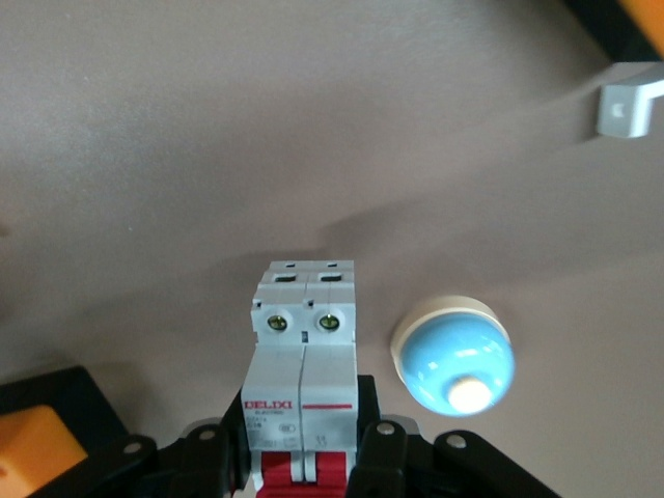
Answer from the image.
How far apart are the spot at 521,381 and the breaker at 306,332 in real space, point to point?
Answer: Approx. 17cm.
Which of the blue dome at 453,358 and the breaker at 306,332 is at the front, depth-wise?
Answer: The breaker.
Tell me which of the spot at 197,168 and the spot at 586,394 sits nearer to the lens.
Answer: The spot at 197,168.
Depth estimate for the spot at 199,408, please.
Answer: Approx. 25cm.
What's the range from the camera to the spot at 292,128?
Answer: Approx. 18cm.
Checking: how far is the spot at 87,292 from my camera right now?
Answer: Approx. 22cm.
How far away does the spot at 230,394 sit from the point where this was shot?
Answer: Approx. 25cm.
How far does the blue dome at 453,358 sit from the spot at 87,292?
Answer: Approx. 20cm.
